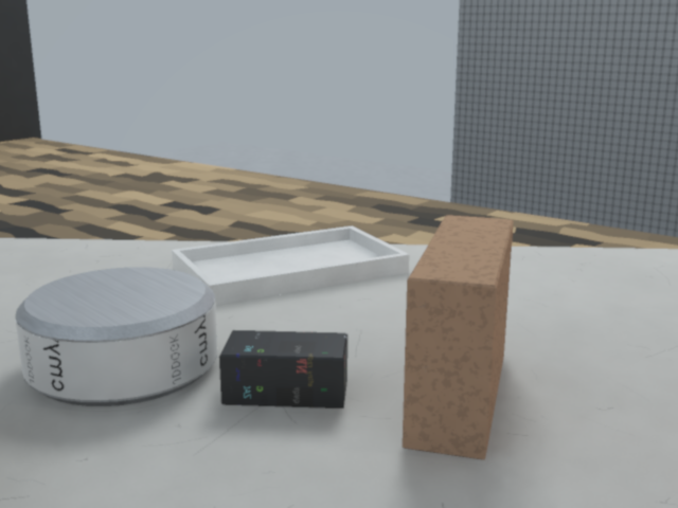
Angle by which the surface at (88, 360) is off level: 90°
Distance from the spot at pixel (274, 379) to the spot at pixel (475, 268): 9.4 cm
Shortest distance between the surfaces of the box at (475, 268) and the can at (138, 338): 9.3 cm
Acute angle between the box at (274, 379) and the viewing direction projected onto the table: 87°
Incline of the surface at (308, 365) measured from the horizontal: 90°
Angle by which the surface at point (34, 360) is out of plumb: 0°
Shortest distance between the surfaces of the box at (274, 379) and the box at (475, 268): 2.8 cm
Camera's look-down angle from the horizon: 17°
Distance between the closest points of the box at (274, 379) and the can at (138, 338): 1.0 cm
